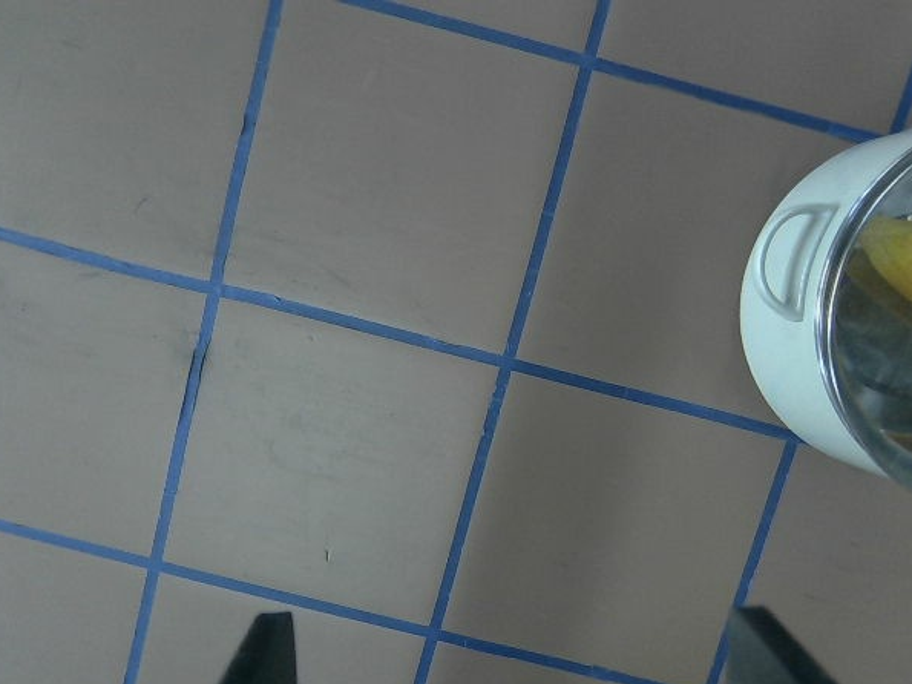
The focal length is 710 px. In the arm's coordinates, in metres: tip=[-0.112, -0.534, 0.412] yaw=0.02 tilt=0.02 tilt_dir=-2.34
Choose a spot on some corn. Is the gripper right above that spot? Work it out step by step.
Corn: pixel (900, 246)
Spot straight below the gripper: (473, 380)
Offset right in the image: about 0.283 m
Offset up in the image: about 0.101 m
Image right, in the arm's axes = (cos(yaw), sin(yaw)) = (cos(0.02), sin(0.02)) = (1.000, 0.020)
Image up, in the arm's axes = (-sin(yaw), cos(yaw)) = (-0.020, 1.000)
Move = offset right * image right + offset up * image up = 0.283 * (1.000, 0.020) + 0.101 * (-0.020, 1.000) = (0.281, 0.107) m
Target = tip + move = (-0.112, -0.534) + (0.281, 0.107) = (0.169, -0.427) m
Distance to move = sqrt(0.281^2 + 0.107^2) = 0.301 m
Lined up (within 0.02 m)? 0.301 >= 0.02, so no
